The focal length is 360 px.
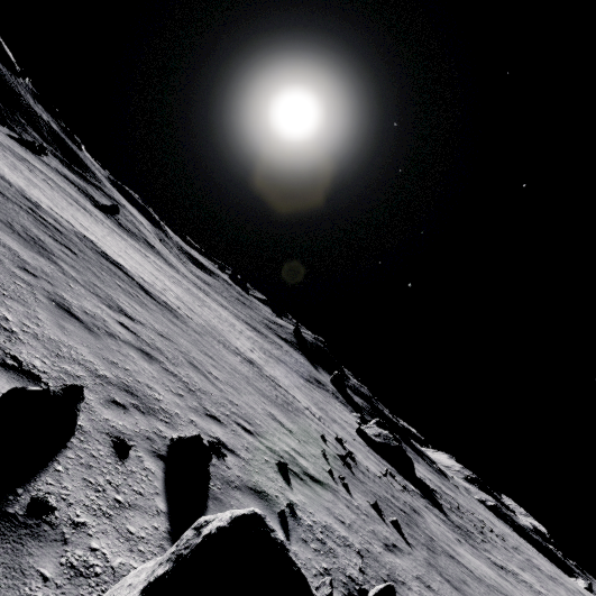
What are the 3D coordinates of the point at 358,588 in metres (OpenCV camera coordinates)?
(0.94, 4.54, 5.39)

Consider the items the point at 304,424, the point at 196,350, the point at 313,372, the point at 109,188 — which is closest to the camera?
the point at 196,350

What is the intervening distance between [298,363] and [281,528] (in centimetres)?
5315

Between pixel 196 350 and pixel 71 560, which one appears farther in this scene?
pixel 196 350

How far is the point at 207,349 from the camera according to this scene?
1398 cm

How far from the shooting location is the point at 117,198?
65269mm

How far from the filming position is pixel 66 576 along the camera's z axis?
2361 mm

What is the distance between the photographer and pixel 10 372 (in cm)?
392

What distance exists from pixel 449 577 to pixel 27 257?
542 inches

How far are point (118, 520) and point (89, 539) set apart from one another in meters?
0.41

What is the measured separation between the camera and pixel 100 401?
4800 millimetres

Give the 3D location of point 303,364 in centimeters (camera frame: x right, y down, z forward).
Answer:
(88, 1172, 6177)

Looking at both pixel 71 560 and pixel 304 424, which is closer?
pixel 71 560

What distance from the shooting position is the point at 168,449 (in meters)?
4.97

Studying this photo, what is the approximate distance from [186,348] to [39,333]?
645 centimetres

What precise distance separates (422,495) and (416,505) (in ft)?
27.4

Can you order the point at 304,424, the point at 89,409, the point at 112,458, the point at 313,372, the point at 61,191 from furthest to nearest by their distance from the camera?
the point at 313,372 > the point at 61,191 > the point at 304,424 > the point at 89,409 > the point at 112,458

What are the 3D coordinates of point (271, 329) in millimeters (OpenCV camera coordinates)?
(-5797, 6941, 75481)

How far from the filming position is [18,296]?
5.83 m

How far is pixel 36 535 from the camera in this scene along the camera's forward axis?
2460 millimetres

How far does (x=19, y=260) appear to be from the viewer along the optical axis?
24.3 ft

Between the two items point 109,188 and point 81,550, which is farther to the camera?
point 109,188

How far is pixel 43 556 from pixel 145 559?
0.89m
